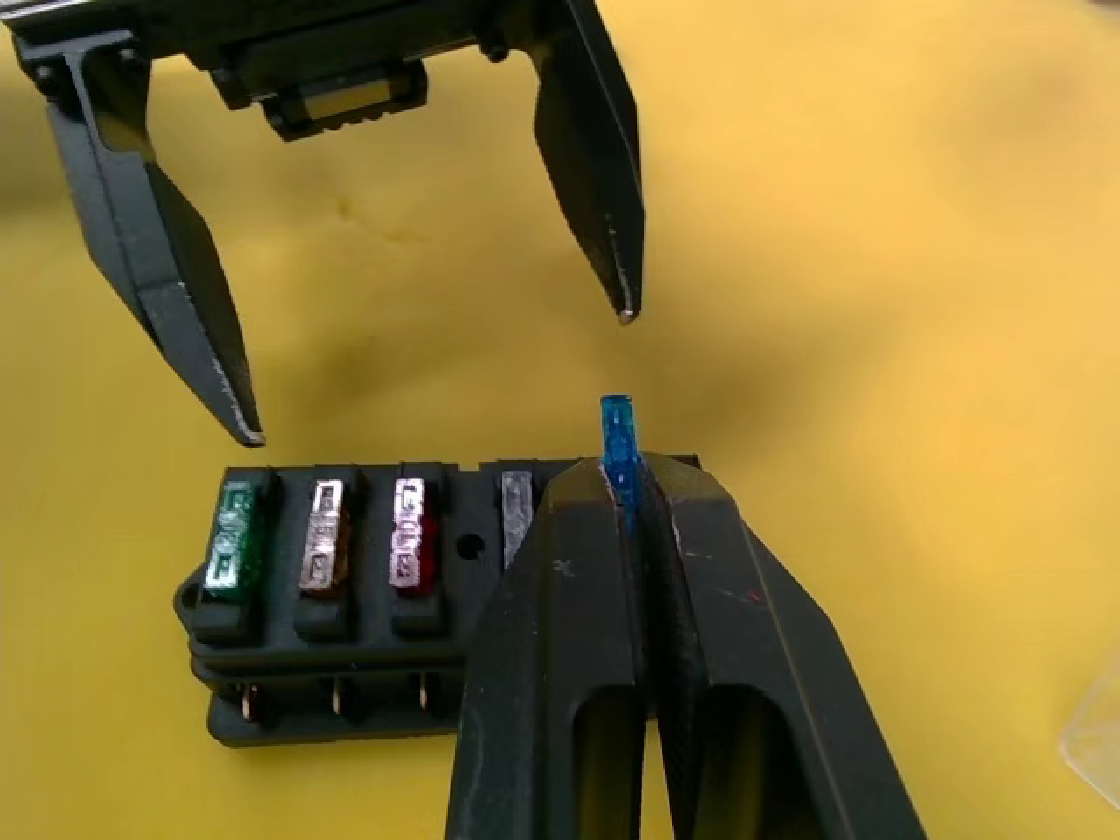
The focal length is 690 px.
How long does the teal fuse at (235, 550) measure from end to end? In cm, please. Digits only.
2.1
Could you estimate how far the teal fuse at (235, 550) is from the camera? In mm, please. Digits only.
116
